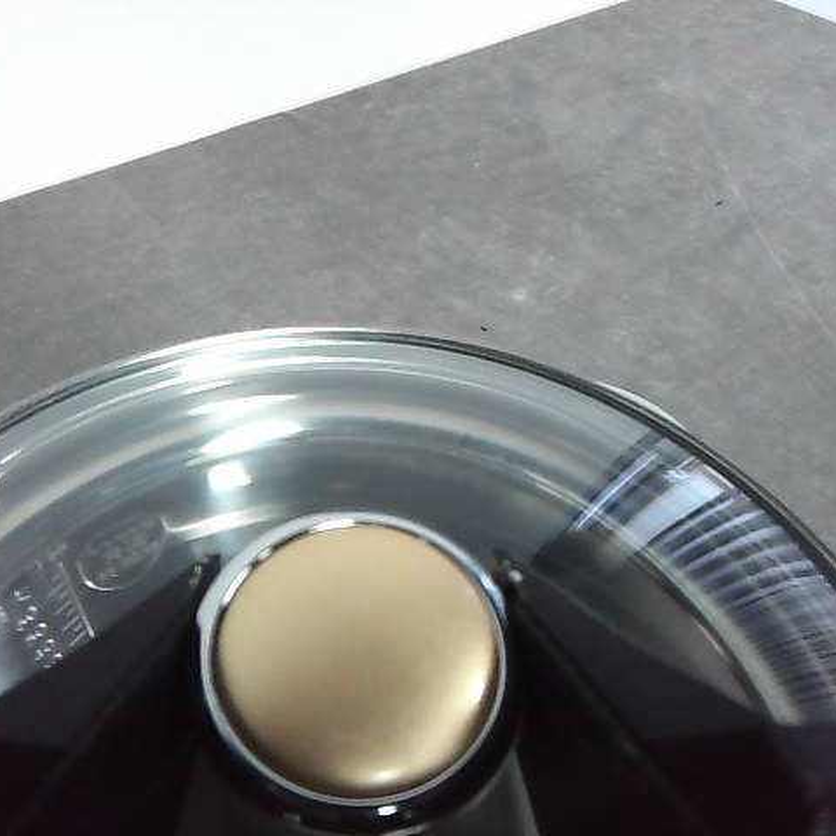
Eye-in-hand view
For my lab report, what is the width of the tan knob at [359, 652]? (Unit: m) Format: JSON Answer: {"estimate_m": 0.038}
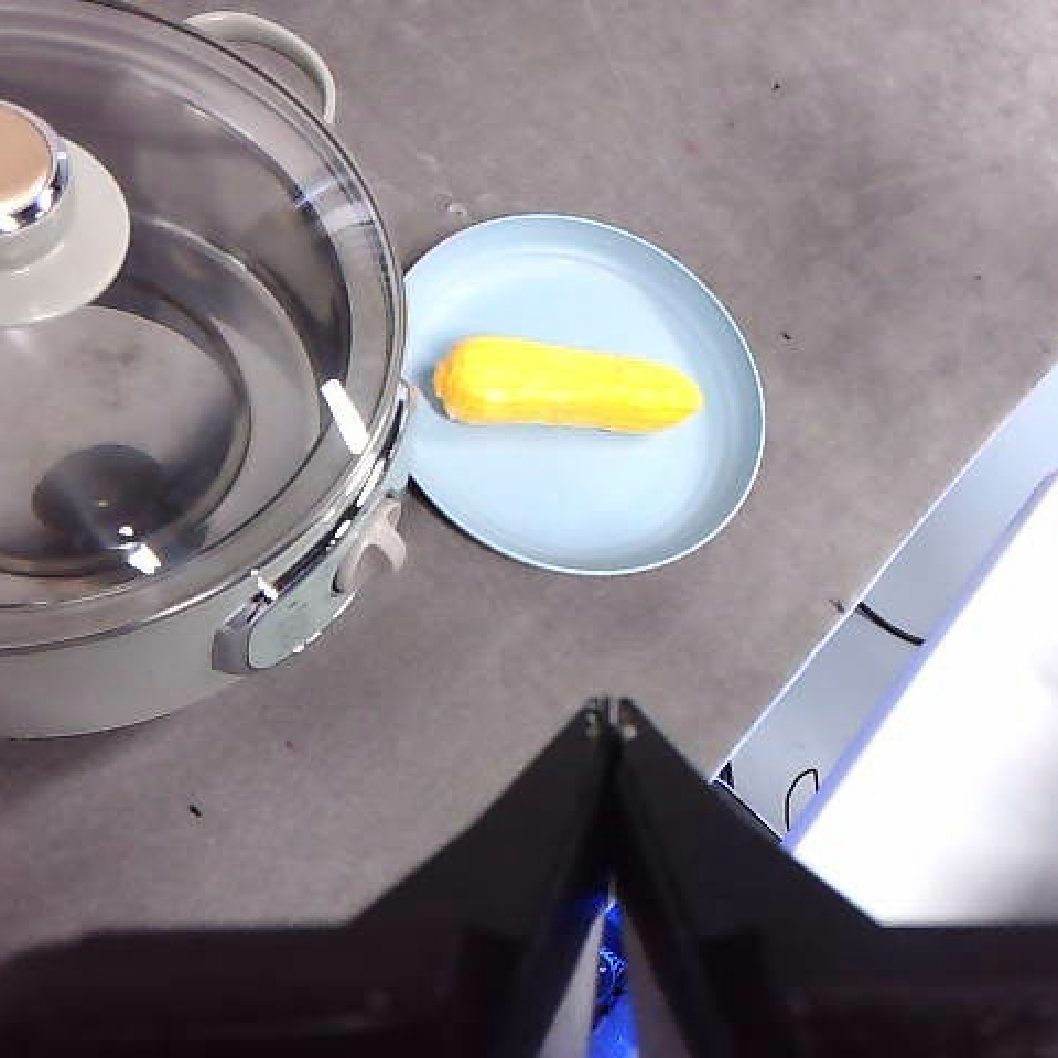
For my lab report, what is the width of the yellow corn at [492, 380]? (Unit: m) Format: JSON Answer: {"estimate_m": 0.037}
